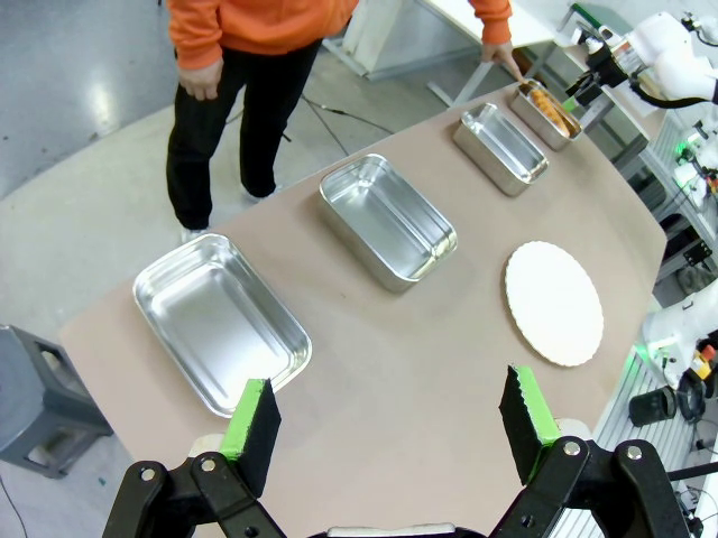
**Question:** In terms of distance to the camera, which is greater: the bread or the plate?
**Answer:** bread

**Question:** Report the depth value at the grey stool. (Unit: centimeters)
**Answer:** 67.1

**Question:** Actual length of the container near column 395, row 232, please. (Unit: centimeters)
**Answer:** 18.9

